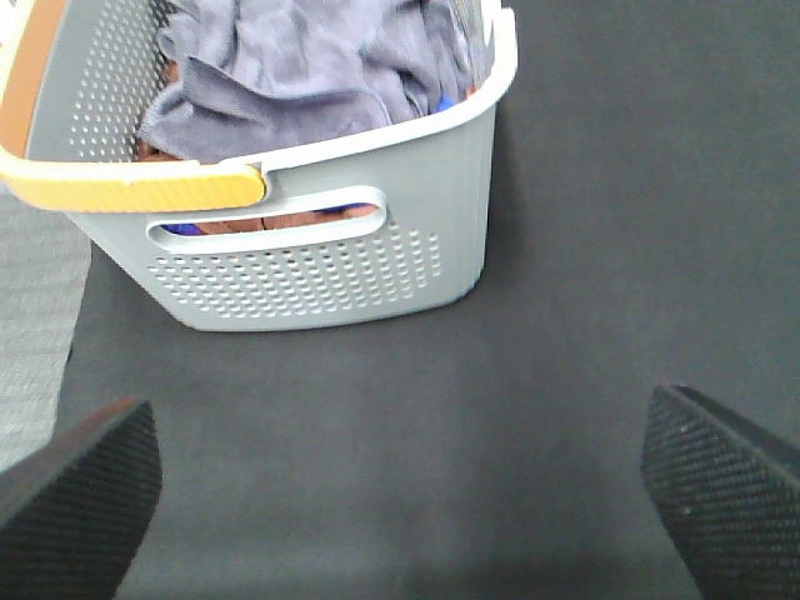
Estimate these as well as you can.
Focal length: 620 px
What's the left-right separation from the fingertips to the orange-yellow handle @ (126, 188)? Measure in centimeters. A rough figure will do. In the left-right direction, the orange-yellow handle @ (126, 188) is displaced from the claw by 12cm left.
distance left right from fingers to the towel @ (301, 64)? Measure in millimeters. The off-center distance of the towel @ (301, 64) from the gripper centerline is 69mm left.
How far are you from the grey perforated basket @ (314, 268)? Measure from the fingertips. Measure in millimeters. The gap from the gripper tips to the grey perforated basket @ (314, 268) is around 244mm.
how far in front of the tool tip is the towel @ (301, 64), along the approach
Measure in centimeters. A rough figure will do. The along-axis distance from the fingertips to the towel @ (301, 64) works out to 41cm.
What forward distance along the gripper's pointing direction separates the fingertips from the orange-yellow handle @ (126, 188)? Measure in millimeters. In the pointing direction, the distance still to close between the jaws and the orange-yellow handle @ (126, 188) is 170mm.
